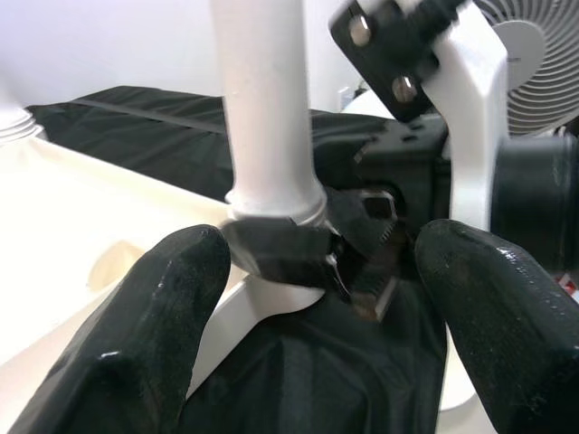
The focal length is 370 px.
Depth comparison of the point at x=422, y=150 and the point at x=492, y=18: the farther is the point at x=492, y=18.
From the viewpoint of this photo, the point at x=192, y=152 is 322 millimetres away.
The point at x=274, y=329 sits 171 millimetres from the camera.
The point at x=403, y=140 lies at roughly 122 millimetres from the camera.
The camera sees the point at x=42, y=163 at a depth of 277 millimetres.
The photo places the point at x=202, y=146 at a depth of 331 millimetres.
